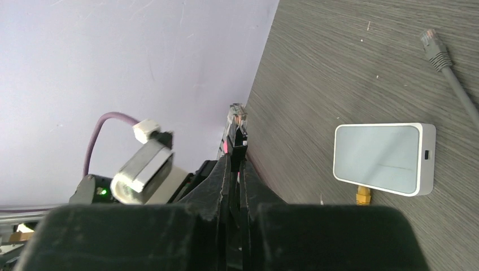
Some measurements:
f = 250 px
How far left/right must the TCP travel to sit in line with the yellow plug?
right: 145 mm

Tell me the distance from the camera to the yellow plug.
around 281 mm

